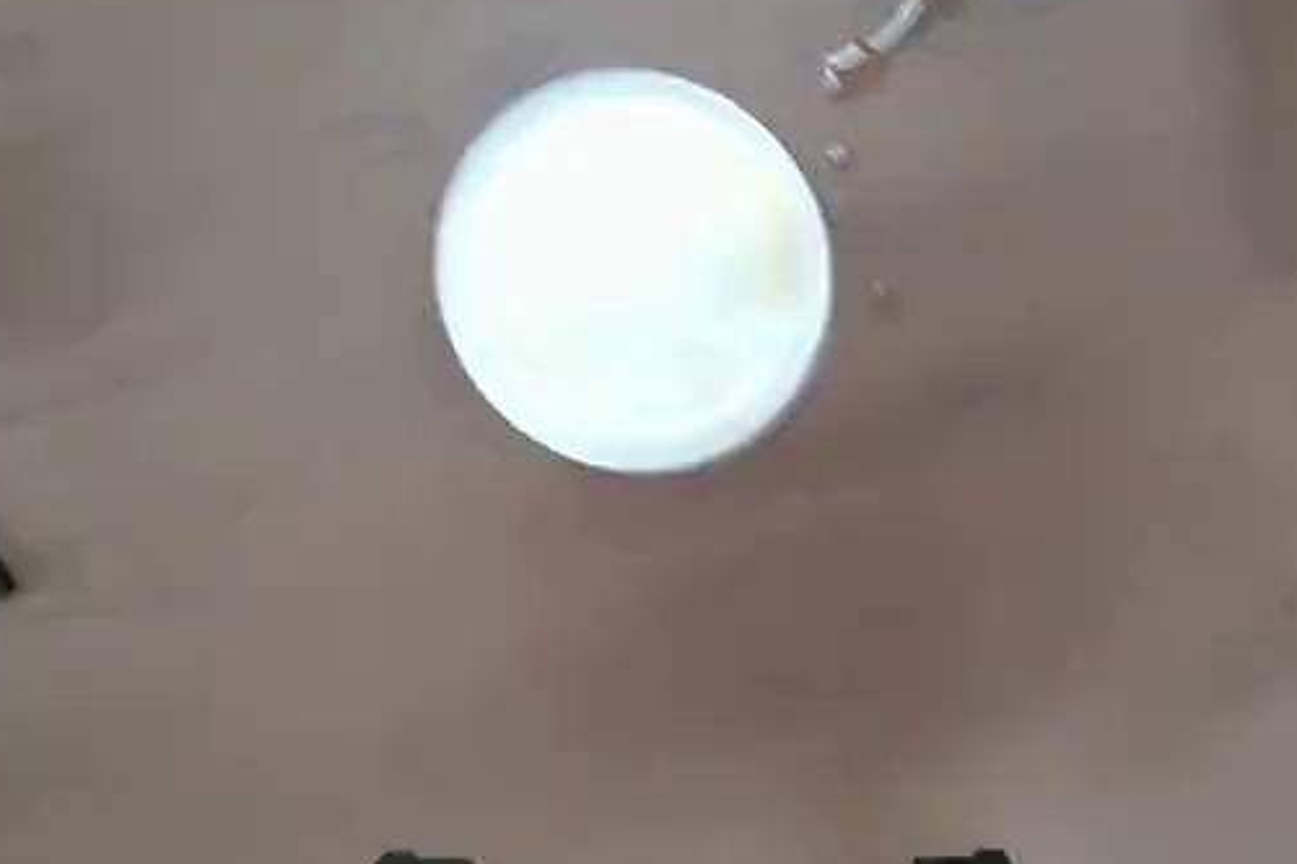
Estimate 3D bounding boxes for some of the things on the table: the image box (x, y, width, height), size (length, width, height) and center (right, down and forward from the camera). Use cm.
1. white round lid: [436, 70, 397, 402]; [18.1, 17.9, 2.0]; [-0.5, -7.2, 50.0] cm

